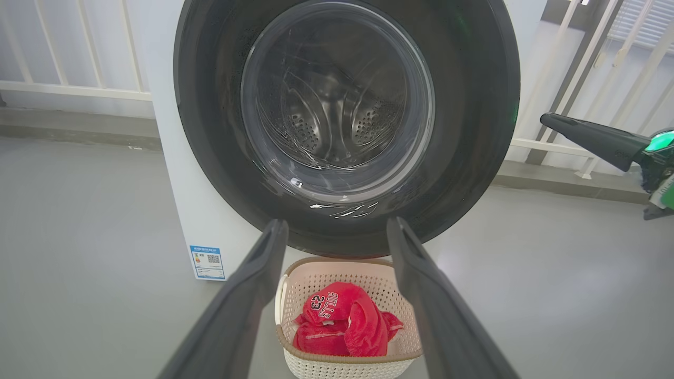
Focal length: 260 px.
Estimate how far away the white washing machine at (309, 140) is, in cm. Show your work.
Physical span ≈ 55.3 cm
Edge pixels: (161, 140), (509, 140)
Apparent span = 509 - 161 = 348 px
Distance from the camera = focal length · physical span / apparent span = 260 · 55.3 / 348 = 41.3 cm
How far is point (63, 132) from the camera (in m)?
1.25
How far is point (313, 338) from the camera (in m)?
0.50
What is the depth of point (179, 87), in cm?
37.8
